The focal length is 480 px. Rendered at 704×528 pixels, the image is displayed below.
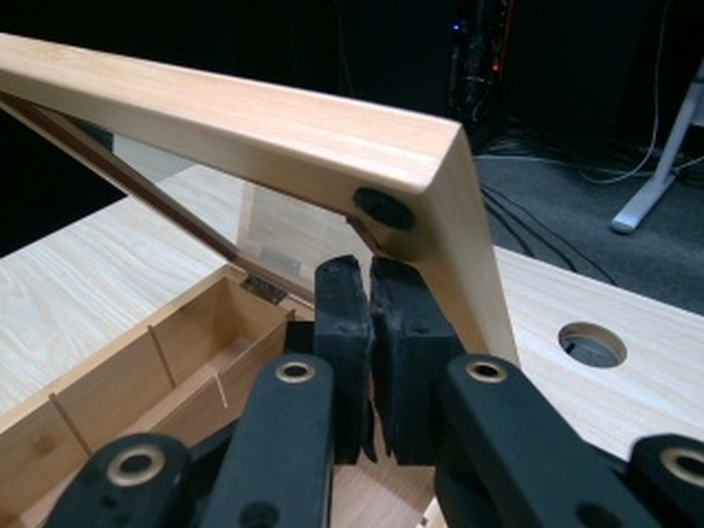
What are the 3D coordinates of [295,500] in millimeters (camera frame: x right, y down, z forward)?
(-6, 24, 48)

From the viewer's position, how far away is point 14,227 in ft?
3.254

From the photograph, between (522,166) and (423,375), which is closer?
(423,375)

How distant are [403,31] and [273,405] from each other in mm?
1834

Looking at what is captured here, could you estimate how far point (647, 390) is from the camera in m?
0.361

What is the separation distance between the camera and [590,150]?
1.945 m

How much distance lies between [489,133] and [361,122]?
2.252 m

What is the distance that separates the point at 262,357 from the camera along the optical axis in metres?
0.309

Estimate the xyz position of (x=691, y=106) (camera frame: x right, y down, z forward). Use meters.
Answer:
(1.116, -0.519, 1.643)

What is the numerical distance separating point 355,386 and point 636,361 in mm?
378

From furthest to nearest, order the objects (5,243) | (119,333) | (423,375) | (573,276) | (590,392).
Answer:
(5,243), (573,276), (119,333), (590,392), (423,375)

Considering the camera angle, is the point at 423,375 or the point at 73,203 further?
the point at 73,203

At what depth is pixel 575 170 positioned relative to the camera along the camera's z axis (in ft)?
6.529

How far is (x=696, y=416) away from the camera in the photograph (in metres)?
0.343

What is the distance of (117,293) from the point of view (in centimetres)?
45.7

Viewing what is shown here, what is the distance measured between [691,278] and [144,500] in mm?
1719

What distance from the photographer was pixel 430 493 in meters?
0.294
